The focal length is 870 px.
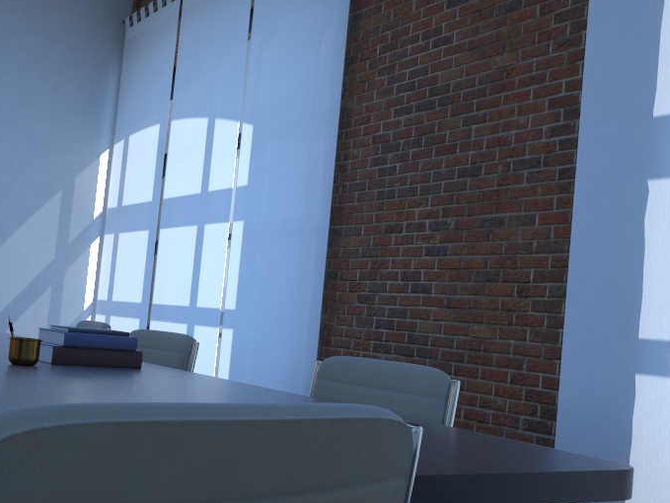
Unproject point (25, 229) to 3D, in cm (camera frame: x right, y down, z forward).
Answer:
(-282, -20, 796)

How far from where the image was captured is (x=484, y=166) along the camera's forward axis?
4293 millimetres

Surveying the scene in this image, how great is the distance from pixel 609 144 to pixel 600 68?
0.34 metres

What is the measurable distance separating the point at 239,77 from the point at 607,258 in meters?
3.62

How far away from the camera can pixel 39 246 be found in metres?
8.03

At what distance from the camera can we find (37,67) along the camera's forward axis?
8.07 m

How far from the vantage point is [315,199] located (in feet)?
17.6

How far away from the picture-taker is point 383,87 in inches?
199

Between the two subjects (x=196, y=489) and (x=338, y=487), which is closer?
(x=196, y=489)

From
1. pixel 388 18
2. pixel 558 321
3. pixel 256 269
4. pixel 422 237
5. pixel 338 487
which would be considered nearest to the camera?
pixel 338 487

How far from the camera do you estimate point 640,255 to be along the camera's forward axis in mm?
3407

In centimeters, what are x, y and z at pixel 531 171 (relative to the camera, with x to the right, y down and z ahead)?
(90, -37, 404)

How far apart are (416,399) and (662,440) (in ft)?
4.81

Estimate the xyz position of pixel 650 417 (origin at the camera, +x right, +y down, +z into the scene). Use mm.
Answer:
(1189, 626, 3276)

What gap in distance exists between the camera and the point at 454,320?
433 centimetres

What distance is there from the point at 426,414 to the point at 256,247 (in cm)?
382

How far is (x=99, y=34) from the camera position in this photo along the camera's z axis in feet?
27.6

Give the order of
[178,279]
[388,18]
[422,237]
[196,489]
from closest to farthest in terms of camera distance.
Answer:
1. [196,489]
2. [422,237]
3. [388,18]
4. [178,279]

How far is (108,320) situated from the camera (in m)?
7.94

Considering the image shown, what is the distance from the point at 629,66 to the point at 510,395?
4.95ft

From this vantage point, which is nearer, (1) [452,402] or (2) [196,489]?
(2) [196,489]

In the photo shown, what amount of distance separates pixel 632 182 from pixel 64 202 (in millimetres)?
5979

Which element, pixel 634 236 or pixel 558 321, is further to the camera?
pixel 558 321
